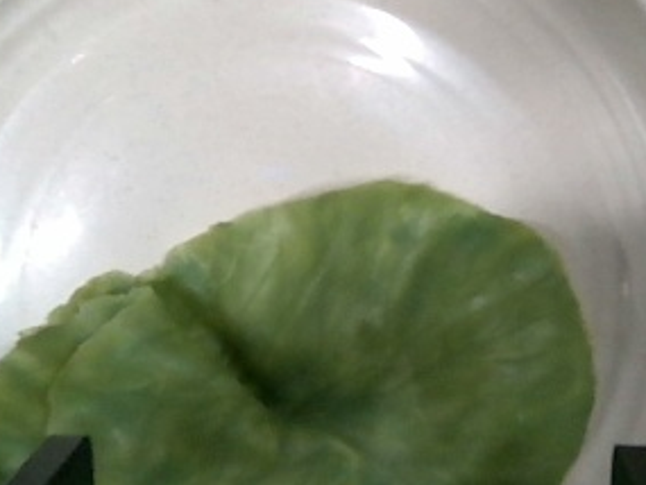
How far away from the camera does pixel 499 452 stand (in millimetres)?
184

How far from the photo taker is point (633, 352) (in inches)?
7.45

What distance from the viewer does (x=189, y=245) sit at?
0.18 metres

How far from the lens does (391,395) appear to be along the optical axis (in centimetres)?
18.4

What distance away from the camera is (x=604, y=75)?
0.585 ft

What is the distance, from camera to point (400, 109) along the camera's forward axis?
7.44 inches

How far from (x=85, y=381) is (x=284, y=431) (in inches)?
1.56

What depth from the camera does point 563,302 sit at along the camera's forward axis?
7.21 inches

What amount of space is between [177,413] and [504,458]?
67 millimetres

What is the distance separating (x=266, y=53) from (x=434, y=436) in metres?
0.09

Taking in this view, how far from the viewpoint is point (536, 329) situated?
183mm

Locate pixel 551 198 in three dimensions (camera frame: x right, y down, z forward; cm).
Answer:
(5.0, -1.0, 18.9)

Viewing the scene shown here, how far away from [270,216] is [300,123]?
23 millimetres

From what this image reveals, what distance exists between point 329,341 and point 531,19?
79 millimetres

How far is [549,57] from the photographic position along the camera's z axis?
181 millimetres

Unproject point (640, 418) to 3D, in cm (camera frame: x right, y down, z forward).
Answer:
(6.9, 3.8, 19.0)

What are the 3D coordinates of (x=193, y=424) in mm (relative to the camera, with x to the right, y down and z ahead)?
(-24, 35, 176)

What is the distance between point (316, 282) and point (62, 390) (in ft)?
0.17
